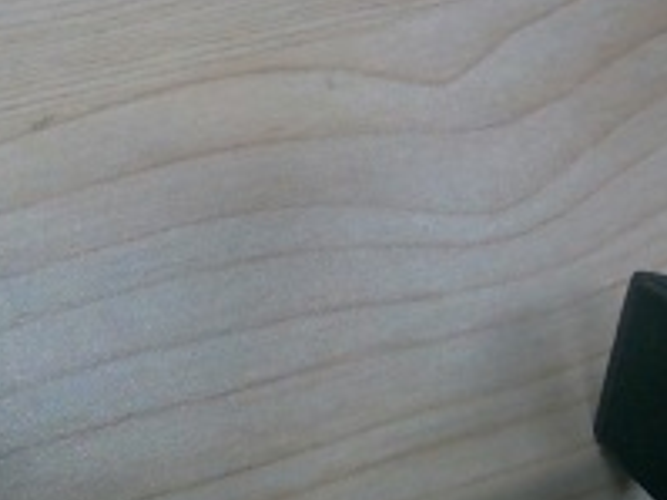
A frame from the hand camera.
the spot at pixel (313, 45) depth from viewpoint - 0.129 meters
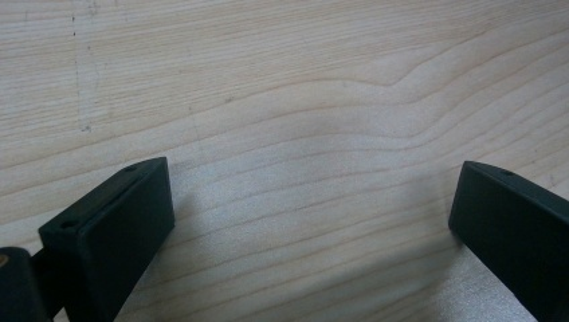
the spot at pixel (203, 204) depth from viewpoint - 0.102 meters
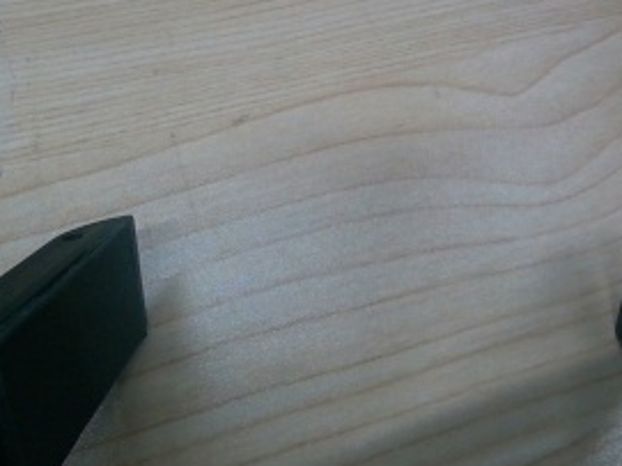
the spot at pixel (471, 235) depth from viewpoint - 0.106 meters
